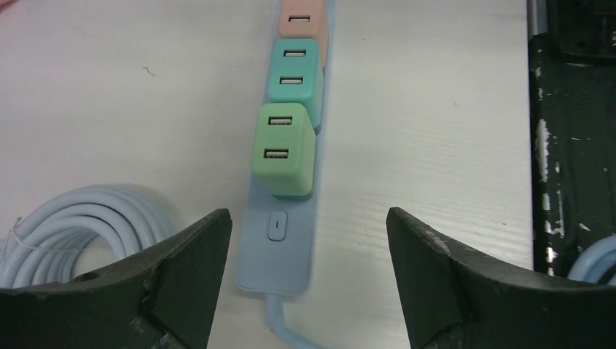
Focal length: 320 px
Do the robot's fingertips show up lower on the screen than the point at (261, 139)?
Yes.
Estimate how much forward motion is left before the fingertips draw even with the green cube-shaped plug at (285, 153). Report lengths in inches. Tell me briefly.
Looks like 1.0 inches.
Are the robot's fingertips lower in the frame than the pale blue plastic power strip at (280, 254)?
No.
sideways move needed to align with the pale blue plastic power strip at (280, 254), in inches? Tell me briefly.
Best guess: 0.7 inches to the left.
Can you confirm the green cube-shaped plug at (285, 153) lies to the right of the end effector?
no
